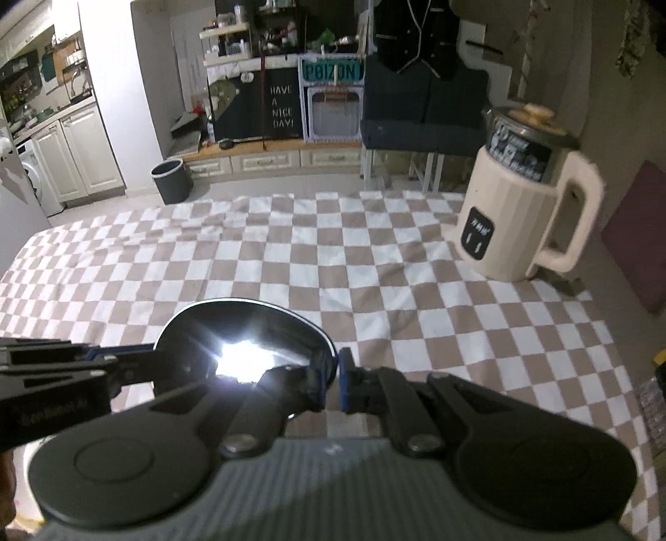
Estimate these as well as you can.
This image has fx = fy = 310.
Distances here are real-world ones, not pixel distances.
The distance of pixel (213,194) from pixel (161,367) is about 201.8 centimetres.
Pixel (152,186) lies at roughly 198.6 centimetres from the camera.
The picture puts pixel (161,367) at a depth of 15.7 centimetres.
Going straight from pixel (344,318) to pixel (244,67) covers 188.3 centimetres.
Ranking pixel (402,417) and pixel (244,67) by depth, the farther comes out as pixel (244,67).
